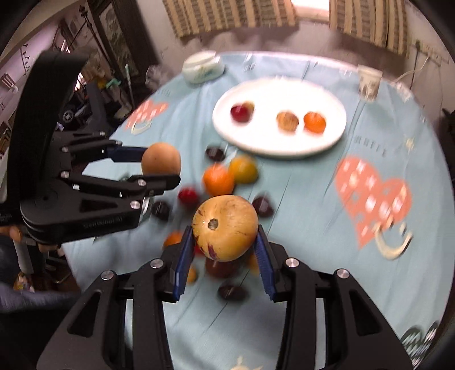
Prompt: The yellow speckled fruit at (242, 167) — how wide is it in reality? I need it in cm. Format: JSON
Response: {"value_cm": 3.7}

Prompt: Compare the depth of the white oval plate at (272, 95) and the yellow speckled fruit at (242, 167). Which is farther? Format: JSON
Response: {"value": "white oval plate"}

